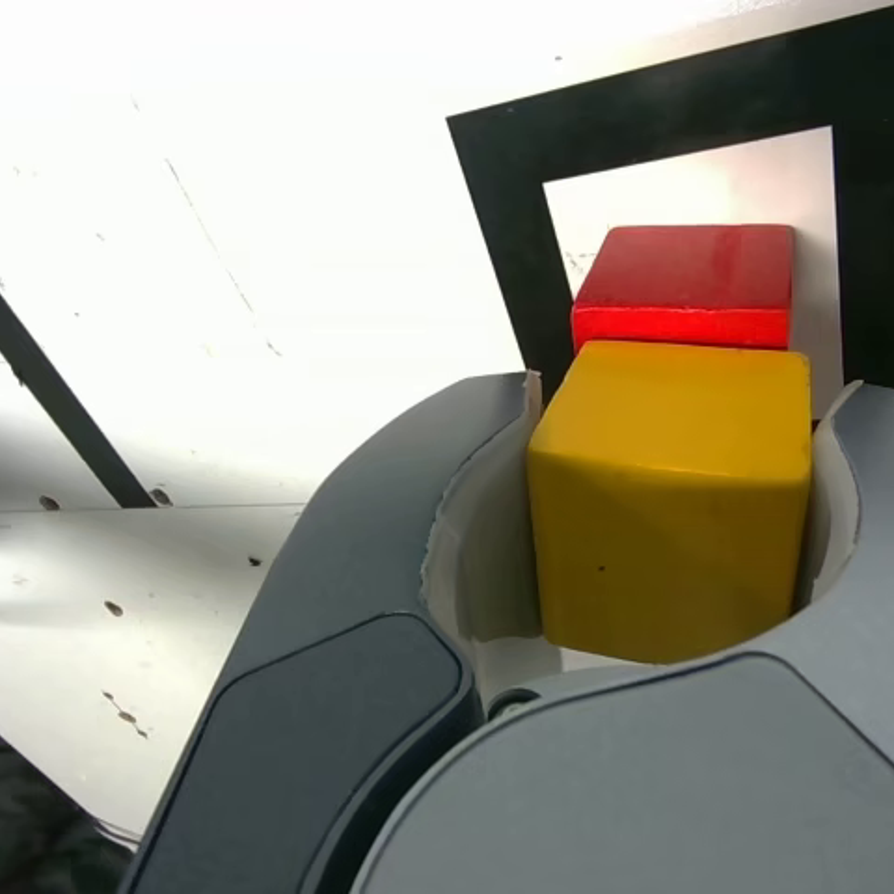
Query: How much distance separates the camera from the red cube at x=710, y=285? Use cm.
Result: approximately 13.6 cm
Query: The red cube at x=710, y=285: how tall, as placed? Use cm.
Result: approximately 4.2 cm
